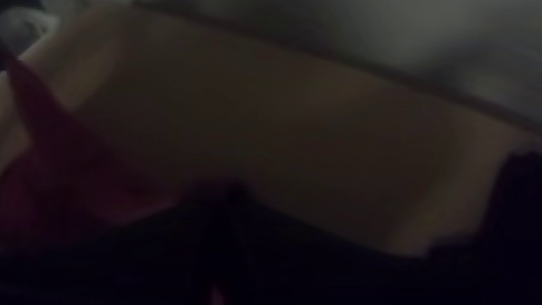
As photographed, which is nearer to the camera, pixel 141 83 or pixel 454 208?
pixel 454 208

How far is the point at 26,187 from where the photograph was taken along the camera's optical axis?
50.6cm

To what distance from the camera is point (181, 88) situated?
2.045ft

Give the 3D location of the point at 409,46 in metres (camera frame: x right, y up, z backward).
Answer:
(0.254, 0.183, -0.642)

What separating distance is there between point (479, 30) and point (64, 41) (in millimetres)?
865

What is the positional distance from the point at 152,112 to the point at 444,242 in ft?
1.55

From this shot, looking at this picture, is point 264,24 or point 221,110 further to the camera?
point 264,24

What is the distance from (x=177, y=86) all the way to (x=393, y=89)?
35.6 cm

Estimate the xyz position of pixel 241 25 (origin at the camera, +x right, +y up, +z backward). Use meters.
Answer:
(-0.064, 0.293, -0.850)

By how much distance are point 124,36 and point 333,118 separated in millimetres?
490

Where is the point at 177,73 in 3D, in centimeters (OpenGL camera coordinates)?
(-16.4, 13.9, -65.1)

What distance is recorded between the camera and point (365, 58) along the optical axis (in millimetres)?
726

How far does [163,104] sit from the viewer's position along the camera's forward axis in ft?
2.00

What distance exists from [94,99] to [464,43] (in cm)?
65.6

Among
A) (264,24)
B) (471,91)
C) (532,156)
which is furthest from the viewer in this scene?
(264,24)

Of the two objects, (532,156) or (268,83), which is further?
(268,83)

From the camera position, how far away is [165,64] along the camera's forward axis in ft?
2.20

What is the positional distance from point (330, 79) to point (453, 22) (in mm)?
231

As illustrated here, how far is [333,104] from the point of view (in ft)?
1.86

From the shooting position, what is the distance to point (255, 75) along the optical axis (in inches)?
24.59

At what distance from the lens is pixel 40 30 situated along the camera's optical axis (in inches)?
34.03

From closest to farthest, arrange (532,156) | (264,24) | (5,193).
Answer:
1. (532,156)
2. (5,193)
3. (264,24)

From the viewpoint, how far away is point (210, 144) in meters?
0.55
